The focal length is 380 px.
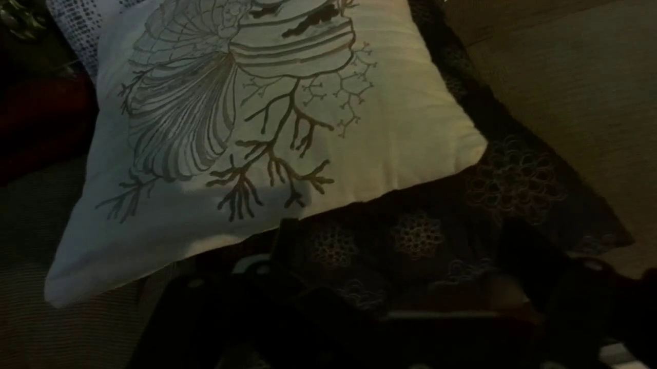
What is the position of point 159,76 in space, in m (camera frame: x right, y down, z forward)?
(-0.179, -0.116, 0.394)

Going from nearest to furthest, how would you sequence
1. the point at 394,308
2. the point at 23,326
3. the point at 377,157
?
1. the point at 377,157
2. the point at 394,308
3. the point at 23,326

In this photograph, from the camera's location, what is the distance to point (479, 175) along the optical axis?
15.22 inches

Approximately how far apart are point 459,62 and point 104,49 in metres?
0.45

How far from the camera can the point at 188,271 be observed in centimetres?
54.0

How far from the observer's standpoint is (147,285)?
1.894 ft

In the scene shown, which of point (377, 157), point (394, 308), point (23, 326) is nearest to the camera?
point (377, 157)

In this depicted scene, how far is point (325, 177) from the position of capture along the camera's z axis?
304 mm

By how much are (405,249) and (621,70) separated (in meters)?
0.59

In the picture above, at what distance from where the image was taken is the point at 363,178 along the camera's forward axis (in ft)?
0.99

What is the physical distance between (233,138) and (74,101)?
0.55m

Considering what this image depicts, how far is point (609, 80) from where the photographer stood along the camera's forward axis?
672mm

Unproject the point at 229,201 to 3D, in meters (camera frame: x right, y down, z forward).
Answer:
(-0.086, 0.013, 0.318)

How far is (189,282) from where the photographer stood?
0.345ft

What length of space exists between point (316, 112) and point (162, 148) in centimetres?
15.0

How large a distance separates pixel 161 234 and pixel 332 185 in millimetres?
153

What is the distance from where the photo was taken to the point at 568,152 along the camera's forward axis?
2.082 feet

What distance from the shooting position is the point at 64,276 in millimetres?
333

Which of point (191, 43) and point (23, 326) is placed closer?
point (191, 43)

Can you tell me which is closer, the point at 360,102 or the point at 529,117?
the point at 360,102

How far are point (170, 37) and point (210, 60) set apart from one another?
0.08 meters

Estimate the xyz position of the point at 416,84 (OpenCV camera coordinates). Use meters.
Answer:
(0.072, -0.086, 0.315)

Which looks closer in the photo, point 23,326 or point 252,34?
point 252,34
